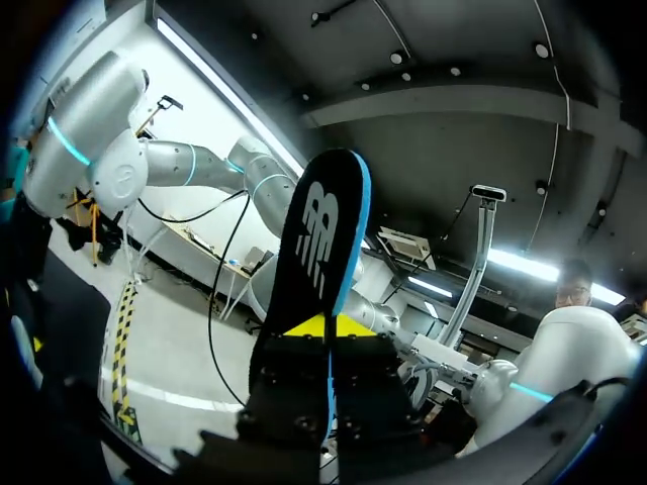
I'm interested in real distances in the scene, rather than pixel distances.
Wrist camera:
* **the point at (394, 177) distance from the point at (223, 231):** 283 cm.
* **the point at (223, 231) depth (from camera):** 291 cm.
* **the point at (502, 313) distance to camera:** 382 cm.
